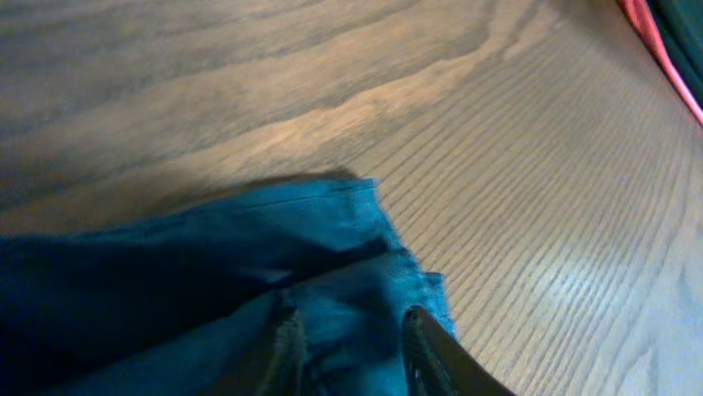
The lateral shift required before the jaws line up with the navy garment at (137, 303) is 5.4cm to the left.
